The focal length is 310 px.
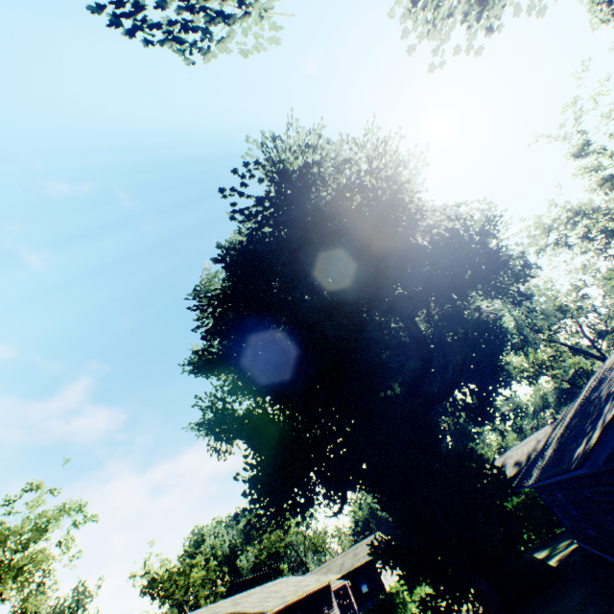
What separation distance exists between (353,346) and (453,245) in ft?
28.0

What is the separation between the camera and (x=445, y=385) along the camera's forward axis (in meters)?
20.3

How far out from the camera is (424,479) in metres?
16.9

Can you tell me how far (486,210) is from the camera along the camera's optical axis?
68.8 ft

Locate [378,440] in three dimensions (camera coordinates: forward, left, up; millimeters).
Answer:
(18766, -4369, -8181)

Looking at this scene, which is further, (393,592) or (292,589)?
(292,589)

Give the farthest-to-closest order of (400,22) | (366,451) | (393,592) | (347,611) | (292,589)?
(347,611) → (292,589) → (393,592) → (366,451) → (400,22)

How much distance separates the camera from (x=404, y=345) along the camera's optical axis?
957 inches

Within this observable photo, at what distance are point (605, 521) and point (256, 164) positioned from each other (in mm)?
18342

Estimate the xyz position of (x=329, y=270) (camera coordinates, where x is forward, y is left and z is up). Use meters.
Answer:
(16.08, -1.18, 1.93)

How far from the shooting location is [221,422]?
2438cm

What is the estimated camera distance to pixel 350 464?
17.0 metres

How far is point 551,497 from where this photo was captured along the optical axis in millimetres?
16203

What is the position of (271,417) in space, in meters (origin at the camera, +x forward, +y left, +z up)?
(23.27, 2.73, -8.40)

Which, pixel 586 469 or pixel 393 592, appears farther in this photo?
pixel 393 592

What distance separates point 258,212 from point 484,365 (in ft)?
67.4

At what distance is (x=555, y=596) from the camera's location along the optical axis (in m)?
12.8

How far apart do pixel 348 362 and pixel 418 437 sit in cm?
583

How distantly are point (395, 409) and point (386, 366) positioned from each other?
307 cm

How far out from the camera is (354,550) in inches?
1663

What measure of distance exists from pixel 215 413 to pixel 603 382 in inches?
888

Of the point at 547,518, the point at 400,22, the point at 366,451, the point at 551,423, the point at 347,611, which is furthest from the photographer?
the point at 347,611

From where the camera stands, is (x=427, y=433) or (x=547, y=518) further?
(x=547, y=518)
